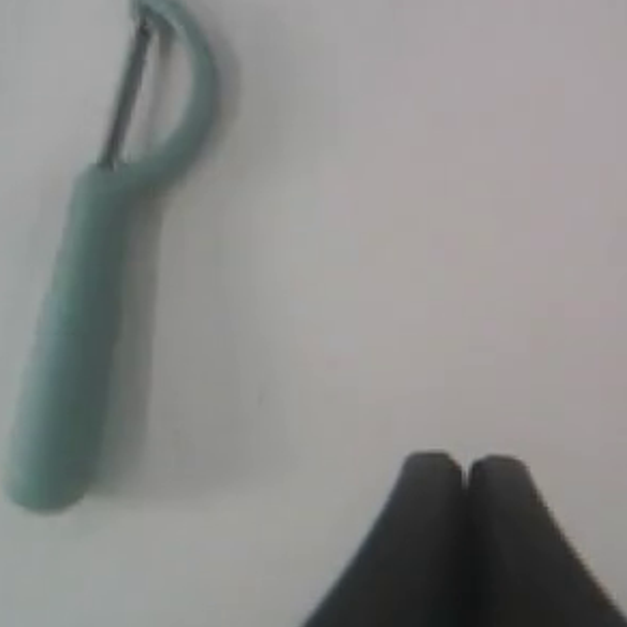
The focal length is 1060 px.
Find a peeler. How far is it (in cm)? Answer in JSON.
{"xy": [63, 409], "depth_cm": 29.0}
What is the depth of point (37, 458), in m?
0.285
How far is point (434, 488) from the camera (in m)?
0.106
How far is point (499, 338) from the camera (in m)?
0.313
